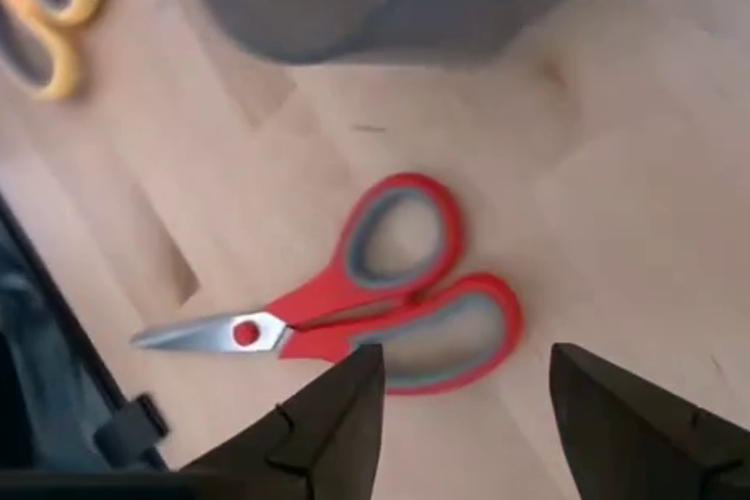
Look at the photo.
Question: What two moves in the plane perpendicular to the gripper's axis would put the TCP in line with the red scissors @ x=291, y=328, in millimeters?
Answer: left: 62 mm, down: 41 mm

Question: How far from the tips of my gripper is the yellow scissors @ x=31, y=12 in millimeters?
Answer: 267 mm

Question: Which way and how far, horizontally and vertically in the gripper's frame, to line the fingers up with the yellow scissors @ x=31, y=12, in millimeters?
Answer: left: 188 mm, up: 85 mm

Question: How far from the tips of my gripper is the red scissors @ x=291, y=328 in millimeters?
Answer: 124 mm

